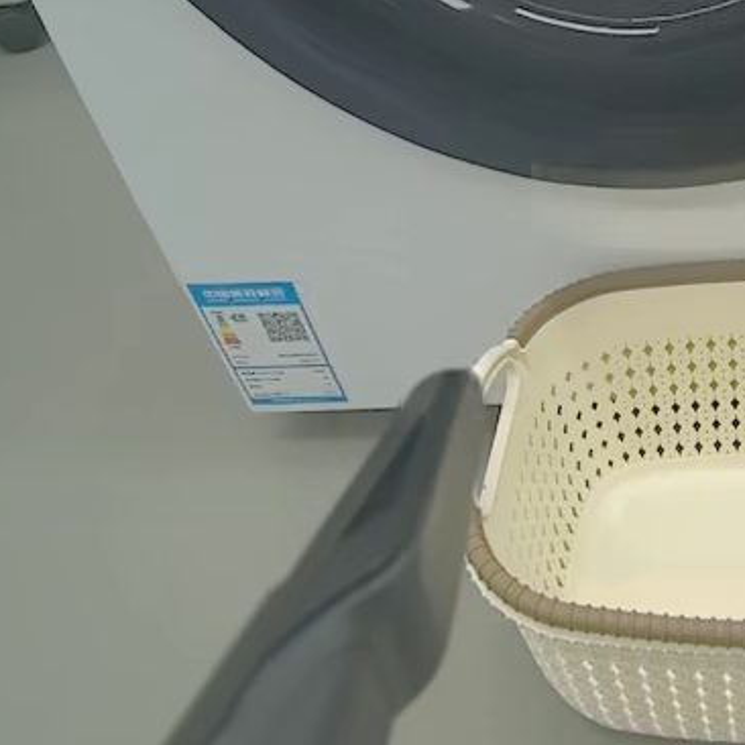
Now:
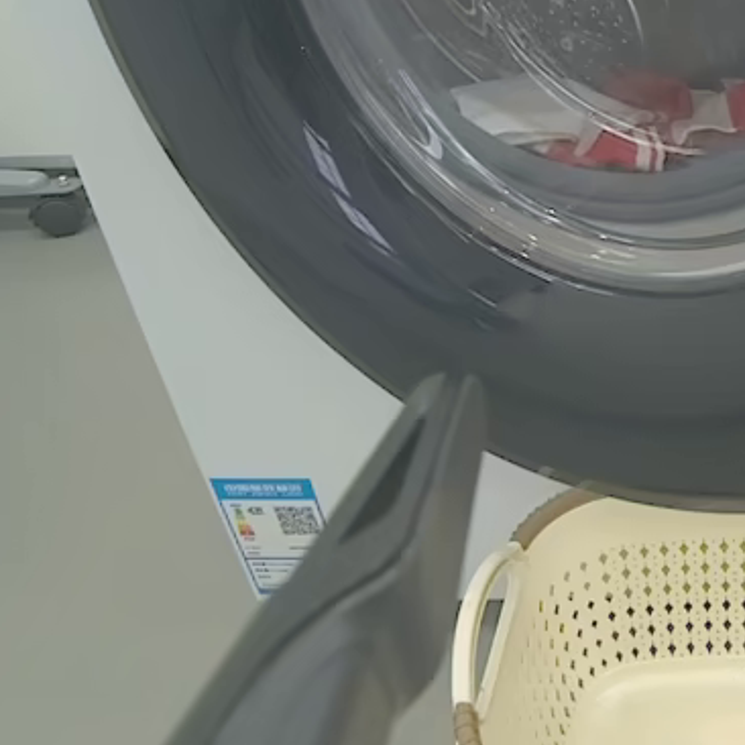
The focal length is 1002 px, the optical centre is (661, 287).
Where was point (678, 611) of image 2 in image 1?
[686, 411]
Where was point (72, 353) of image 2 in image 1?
[43, 170]
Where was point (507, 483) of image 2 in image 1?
[502, 280]
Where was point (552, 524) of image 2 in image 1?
[550, 321]
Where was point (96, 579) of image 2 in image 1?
[86, 394]
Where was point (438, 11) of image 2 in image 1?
out of view
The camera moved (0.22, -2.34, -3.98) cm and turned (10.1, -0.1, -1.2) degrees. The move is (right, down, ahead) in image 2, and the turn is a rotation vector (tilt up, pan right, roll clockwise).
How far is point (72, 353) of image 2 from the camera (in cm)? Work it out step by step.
Same point in image 1: (43, 170)
Lens distortion: too large to triangulate
Depth ≈ 97.6 cm
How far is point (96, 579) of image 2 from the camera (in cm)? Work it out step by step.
Same point in image 1: (86, 394)
Lens distortion: too large to triangulate
Depth ≈ 72.1 cm
